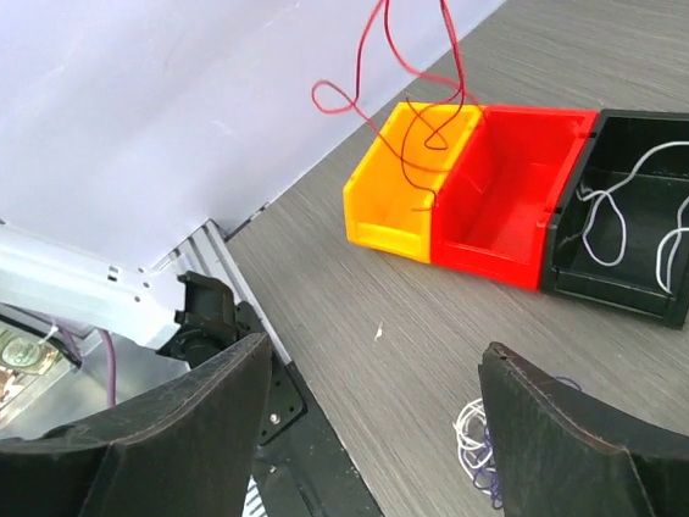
Question: would 0.38 m of forward travel leave the gripper short of the black bin at column 677, row 171
Options: Yes | No
Answer: No

Question: need to line the fingers up with the black bin at column 677, row 171, which way, left or right?
Options: left | right
Answer: right

